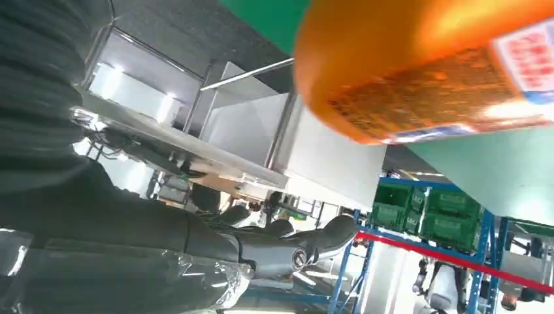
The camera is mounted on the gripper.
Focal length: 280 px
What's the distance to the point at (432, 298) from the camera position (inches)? 114.3 in
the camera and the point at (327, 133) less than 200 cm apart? yes
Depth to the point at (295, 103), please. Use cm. 119.3 cm
